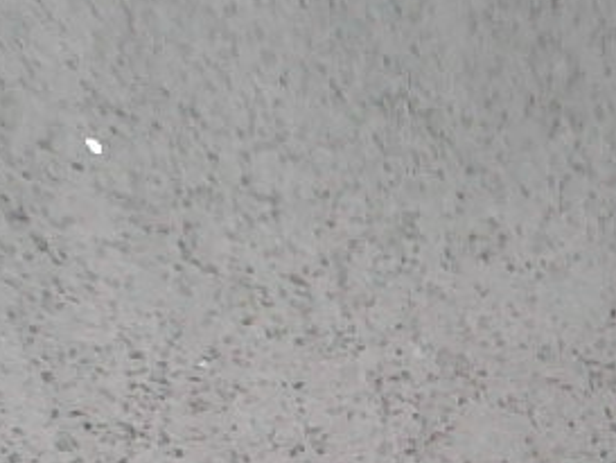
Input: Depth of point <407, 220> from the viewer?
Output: The depth is 33.4cm.
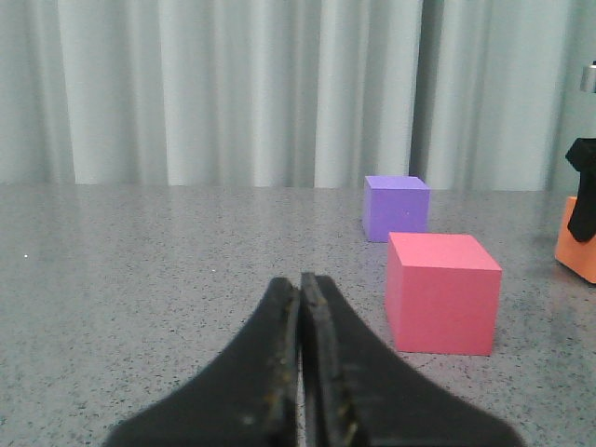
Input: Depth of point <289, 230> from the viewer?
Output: The depth is 52.6cm.
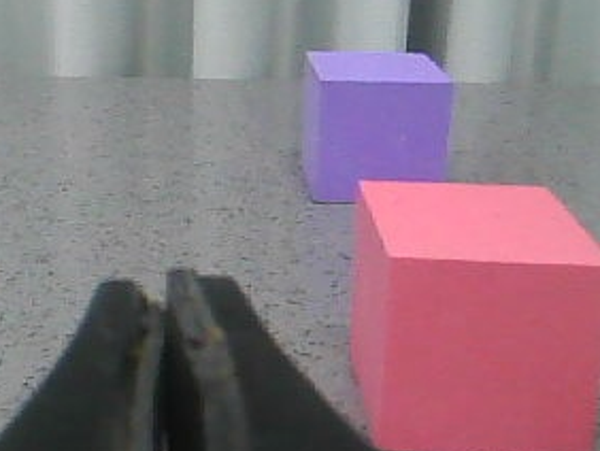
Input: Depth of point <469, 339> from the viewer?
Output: The depth is 30.5cm.
